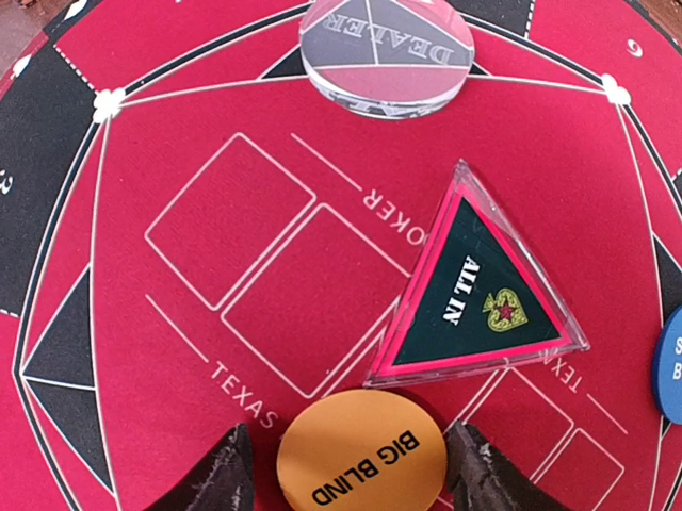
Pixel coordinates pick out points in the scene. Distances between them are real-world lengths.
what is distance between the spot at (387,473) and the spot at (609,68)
roughly 18.0 cm
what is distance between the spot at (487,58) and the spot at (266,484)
roughly 16.3 cm
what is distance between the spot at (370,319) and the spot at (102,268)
roughly 8.9 cm
